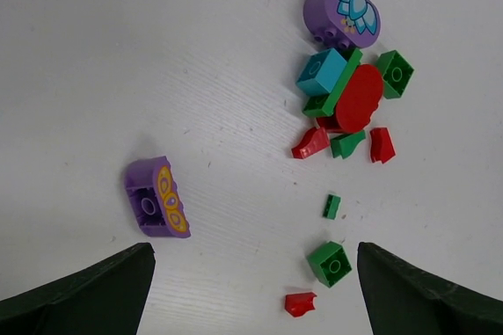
Operator: Would it be a mistake to describe the purple brick at (156, 197) as being to the left of the green brick at (329, 263) in this photo? Format: JSON
Robot: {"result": "no"}
Operator: Would turning the camera right reduce the error in centring the green brick at (329, 263)? Format: JSON
Robot: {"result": "yes"}
Operator: Does the right half of the photo contain more or less of the purple brick at (156, 197) than the left half? Format: JSON
Robot: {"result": "less"}
